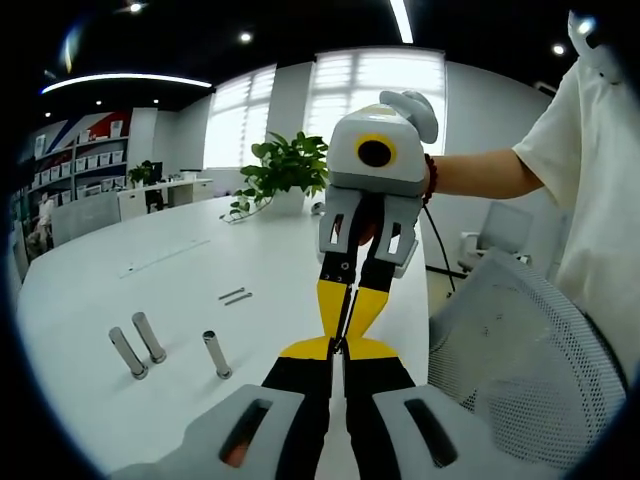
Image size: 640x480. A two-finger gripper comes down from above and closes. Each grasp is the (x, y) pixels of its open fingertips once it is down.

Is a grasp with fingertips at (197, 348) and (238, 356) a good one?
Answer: Yes

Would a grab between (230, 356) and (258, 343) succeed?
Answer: No

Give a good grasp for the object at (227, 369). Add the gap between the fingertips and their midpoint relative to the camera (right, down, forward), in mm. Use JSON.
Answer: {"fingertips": [[201, 359], [230, 348]], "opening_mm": 36, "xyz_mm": [-121, 112, 171]}

